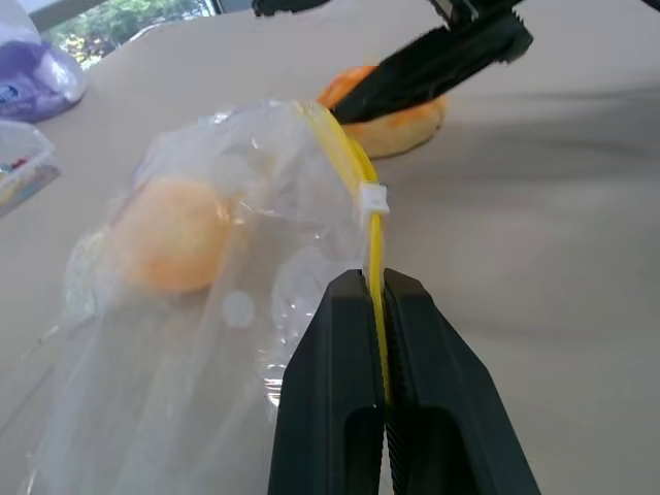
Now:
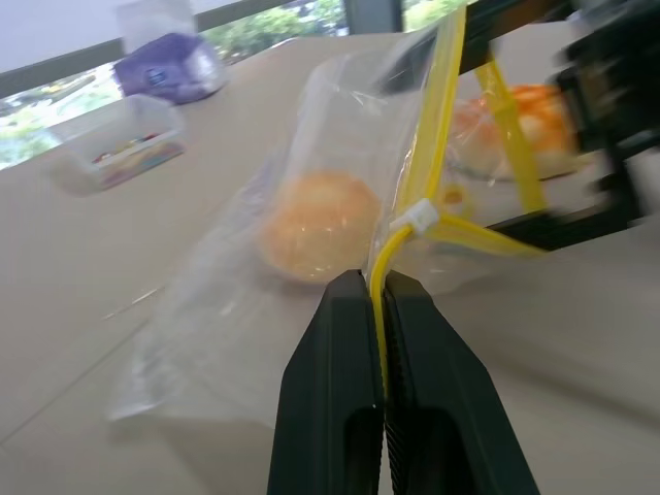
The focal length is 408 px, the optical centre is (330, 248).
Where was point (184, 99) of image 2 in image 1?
[46, 113]
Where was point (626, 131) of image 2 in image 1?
moved
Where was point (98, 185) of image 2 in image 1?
out of view
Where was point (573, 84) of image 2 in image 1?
moved
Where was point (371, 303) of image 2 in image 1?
on the gripper
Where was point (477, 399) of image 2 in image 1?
on the gripper
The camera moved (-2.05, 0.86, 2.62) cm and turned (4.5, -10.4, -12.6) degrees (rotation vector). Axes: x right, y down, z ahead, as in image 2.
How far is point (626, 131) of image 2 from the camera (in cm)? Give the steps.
Same point in image 1: it moved, so can't triangulate
Depth by eye ≈ 12.9 cm
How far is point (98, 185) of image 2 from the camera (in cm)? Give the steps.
Same point in image 1: out of view, so can't triangulate
Depth by eye ≈ 33.9 cm
